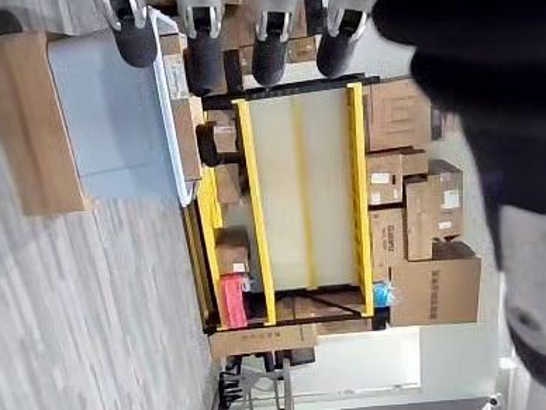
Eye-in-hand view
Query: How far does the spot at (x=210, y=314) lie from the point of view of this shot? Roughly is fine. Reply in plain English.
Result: It's roughly 11 ft from the lens.
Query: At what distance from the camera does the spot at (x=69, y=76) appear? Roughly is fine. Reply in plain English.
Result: 4 ft, roughly.
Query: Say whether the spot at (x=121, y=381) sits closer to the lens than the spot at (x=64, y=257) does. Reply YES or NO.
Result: NO
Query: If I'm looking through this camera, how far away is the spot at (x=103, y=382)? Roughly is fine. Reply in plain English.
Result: The camera is 5 ft from the spot at (x=103, y=382).
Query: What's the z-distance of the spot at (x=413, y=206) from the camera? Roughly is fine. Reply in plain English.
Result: It's 9 ft away.
